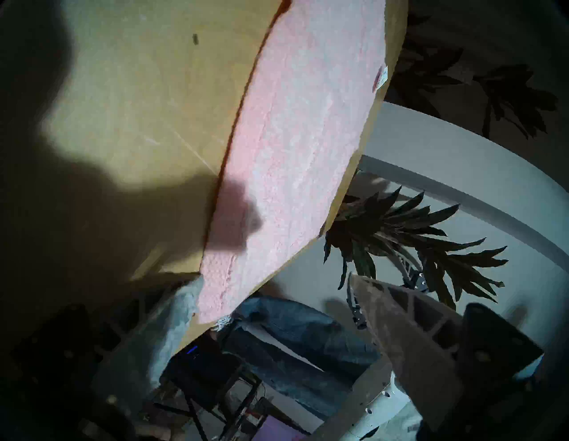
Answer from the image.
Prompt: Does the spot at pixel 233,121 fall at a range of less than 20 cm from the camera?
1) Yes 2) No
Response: 1)

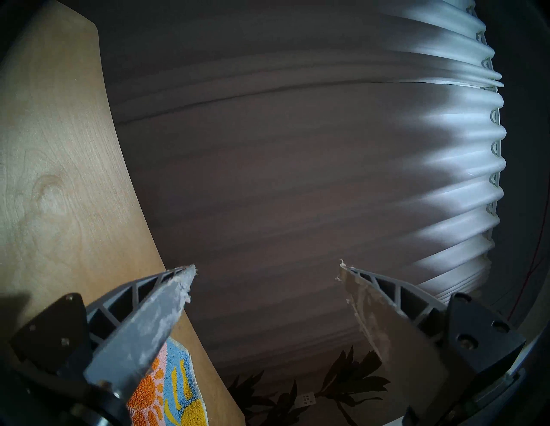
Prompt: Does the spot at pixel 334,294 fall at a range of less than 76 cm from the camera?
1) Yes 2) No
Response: 2)

